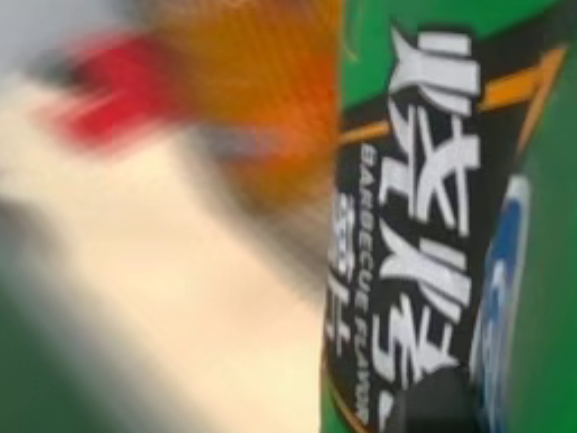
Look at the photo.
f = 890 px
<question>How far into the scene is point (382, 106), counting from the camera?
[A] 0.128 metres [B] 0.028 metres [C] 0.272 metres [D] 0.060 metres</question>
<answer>[A]</answer>
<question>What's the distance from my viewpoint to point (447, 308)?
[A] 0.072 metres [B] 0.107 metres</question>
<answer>[B]</answer>
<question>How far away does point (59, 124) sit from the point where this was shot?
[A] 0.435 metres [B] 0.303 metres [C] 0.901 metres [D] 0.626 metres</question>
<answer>[D]</answer>
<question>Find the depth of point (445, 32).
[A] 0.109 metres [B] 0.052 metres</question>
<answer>[A]</answer>
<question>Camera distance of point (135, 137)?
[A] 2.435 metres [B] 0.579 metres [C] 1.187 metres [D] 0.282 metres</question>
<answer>[B]</answer>
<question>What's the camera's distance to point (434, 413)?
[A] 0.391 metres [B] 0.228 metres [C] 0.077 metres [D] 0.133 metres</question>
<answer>[C]</answer>
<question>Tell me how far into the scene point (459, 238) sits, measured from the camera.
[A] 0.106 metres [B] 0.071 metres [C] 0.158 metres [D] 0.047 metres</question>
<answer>[A]</answer>
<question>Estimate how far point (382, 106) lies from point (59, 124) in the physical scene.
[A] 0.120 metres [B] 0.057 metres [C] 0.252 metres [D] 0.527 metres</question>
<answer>[D]</answer>
